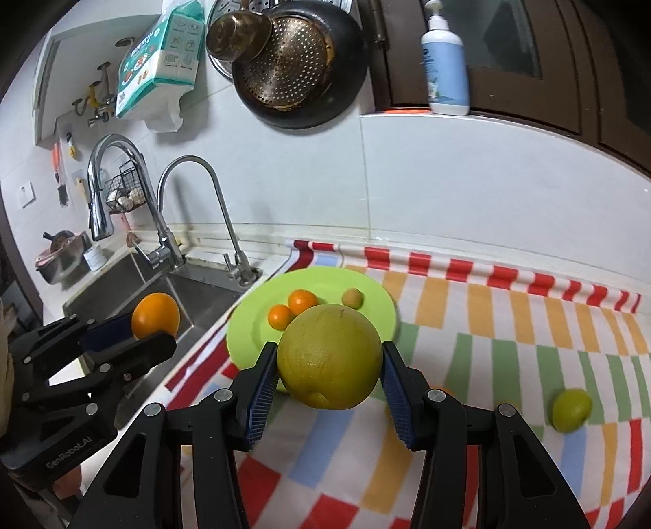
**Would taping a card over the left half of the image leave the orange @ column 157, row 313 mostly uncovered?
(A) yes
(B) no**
B

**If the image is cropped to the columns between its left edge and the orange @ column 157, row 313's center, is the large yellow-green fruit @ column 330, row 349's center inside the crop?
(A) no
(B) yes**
A

